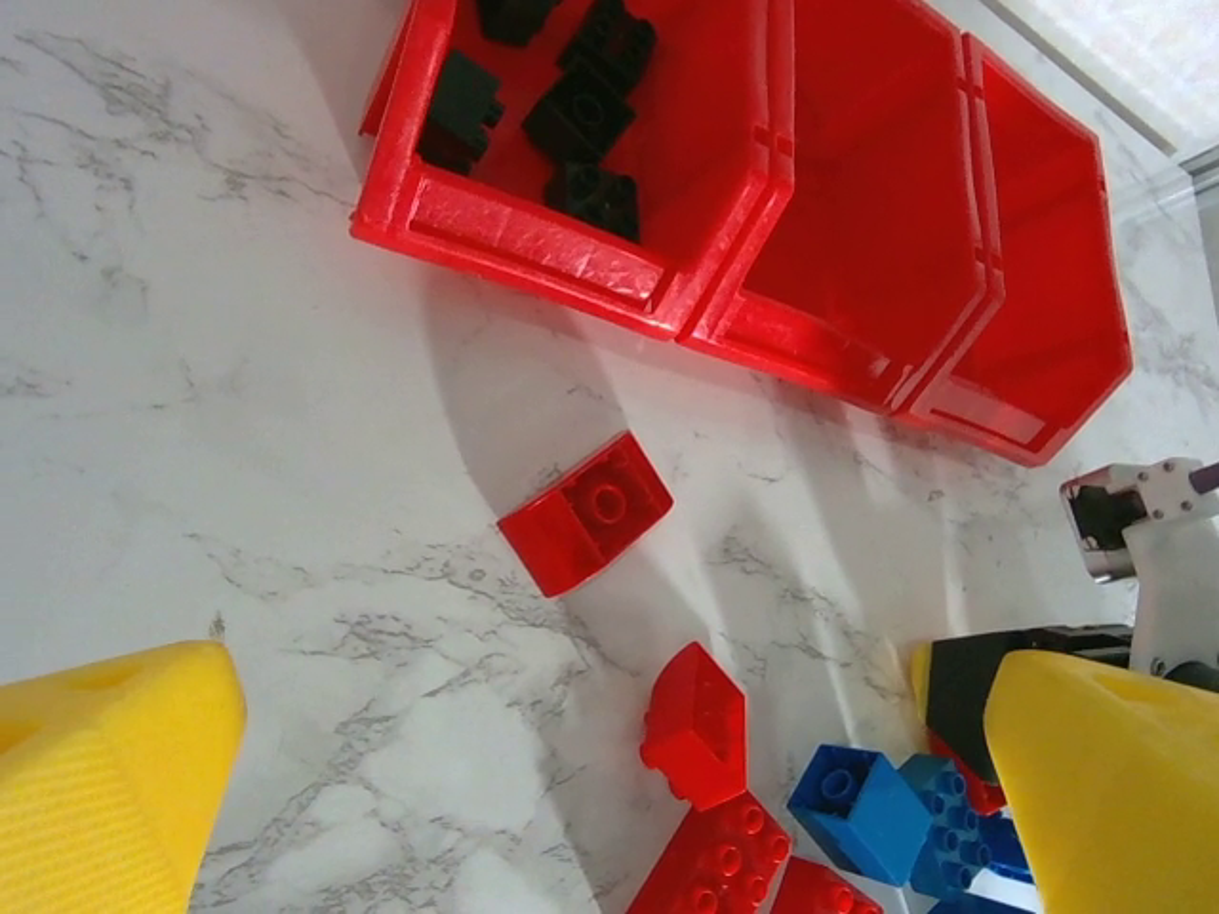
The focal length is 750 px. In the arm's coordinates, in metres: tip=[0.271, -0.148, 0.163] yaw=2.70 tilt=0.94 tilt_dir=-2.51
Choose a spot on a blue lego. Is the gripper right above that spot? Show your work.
Blue lego: at (858, 808)
Spot straight below the gripper: (332, 670)
Gap right in the picture ≈ 0.184 m
Gap up in the picture ≈ -0.047 m
Picture right, in the arm's axes = (cos(yaw), sin(yaw)) = (cos(2.70), sin(2.70)) = (-0.904, 0.427)
Picture up, in the arm's axes = (-sin(yaw), cos(yaw)) = (-0.427, -0.904)
Move = gap right * picture right + gap up * picture up = 0.184 * (-0.904, 0.427) + (-0.047) * (-0.427, -0.904) = (-0.146, 0.121) m
New position = tip + move = (0.271, -0.148) + (-0.146, 0.121) = (0.125, -0.027) m
Distance to move = sqrt((-0.146)^2 + 0.121^2) = 0.190 m
Lined up (within 0.02 m)? 0.190 >= 0.02, so no
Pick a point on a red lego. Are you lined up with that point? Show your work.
Red lego: at (606, 503)
Spot straight below the gripper: (332, 670)
Gap right in the picture ≈ 0.081 m
Gap up in the picture ≈ 0.056 m
Picture right, in the arm's axes = (cos(yaw), sin(yaw)) = (cos(2.70), sin(2.70)) = (-0.904, 0.427)
Picture up, in the arm's axes = (-sin(yaw), cos(yaw)) = (-0.427, -0.904)
Move = gap right * picture right + gap up * picture up = 0.081 * (-0.904, 0.427) + 0.056 * (-0.427, -0.904) = (-0.097, -0.016) m
New position = tip + move = (0.271, -0.148) + (-0.097, -0.016) = (0.174, -0.164) m
Distance to move = sqrt((-0.097)^2 + (-0.016)^2) = 0.098 m
Lined up (within 0.02 m)? 0.098 >= 0.02, so no
